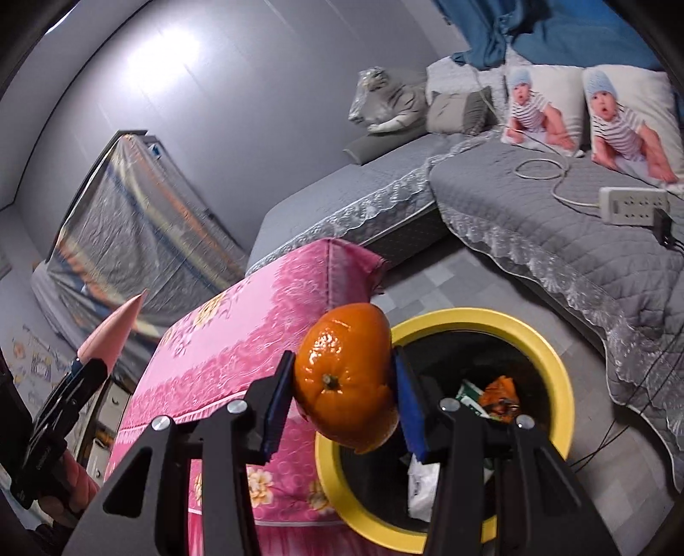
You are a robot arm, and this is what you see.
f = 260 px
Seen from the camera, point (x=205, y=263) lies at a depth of 152.9 cm.
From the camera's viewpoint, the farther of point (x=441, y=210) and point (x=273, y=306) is point (x=441, y=210).
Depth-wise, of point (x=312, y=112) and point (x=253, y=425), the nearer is point (x=253, y=425).
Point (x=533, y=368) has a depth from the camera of 21.5 cm.
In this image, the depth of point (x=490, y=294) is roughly 92.6 cm.
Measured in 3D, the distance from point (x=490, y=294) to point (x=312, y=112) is 170.3 cm.
